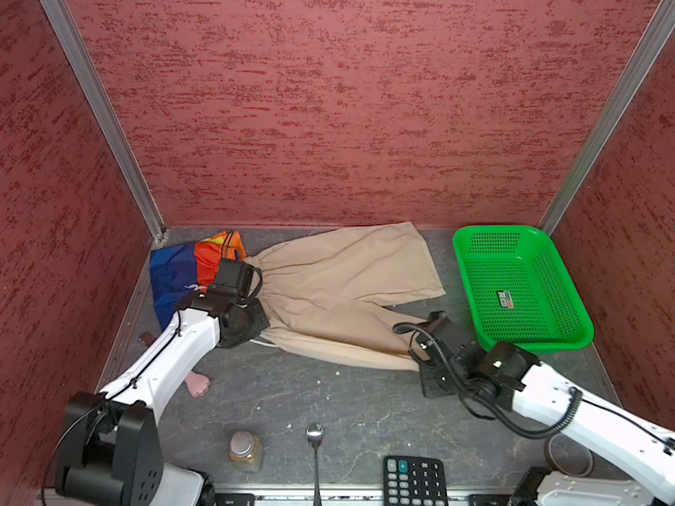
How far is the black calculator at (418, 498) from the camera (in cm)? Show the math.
Edges: (386, 498), (449, 498)
True size ≈ 11.9 cm
Size in the image = 449 - 386 = 63 px
Focal length ≈ 400 px
Distance = focal length × true size / size in the image = 400 × 11.9 / 63 = 75.6 cm
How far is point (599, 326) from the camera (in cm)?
103.2
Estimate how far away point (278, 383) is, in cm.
92.4
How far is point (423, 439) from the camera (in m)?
0.850
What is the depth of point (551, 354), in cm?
97.3
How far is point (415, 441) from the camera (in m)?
0.846
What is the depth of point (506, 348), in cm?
56.6
